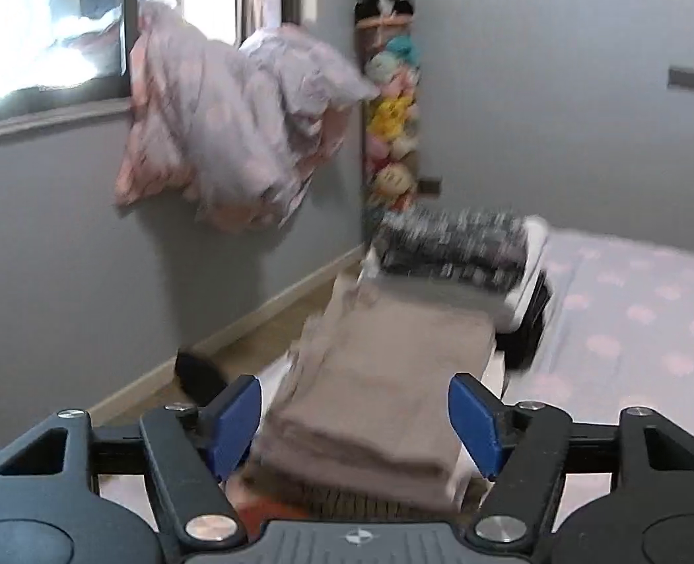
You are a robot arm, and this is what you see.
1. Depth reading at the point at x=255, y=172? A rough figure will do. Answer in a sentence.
It's about 1257 millimetres away.
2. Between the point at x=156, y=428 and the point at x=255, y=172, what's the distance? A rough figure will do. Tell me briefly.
Somewhere around 1226 millimetres.
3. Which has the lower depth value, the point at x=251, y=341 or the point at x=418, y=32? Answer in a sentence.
It's the point at x=251, y=341.
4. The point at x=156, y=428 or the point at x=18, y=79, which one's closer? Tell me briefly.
the point at x=156, y=428
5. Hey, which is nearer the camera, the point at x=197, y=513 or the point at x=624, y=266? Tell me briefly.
The point at x=197, y=513, it seems.
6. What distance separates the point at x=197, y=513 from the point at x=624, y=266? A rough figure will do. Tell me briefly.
Just about 1354 millimetres.
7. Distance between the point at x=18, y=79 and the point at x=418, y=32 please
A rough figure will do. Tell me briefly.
1867 millimetres or so.
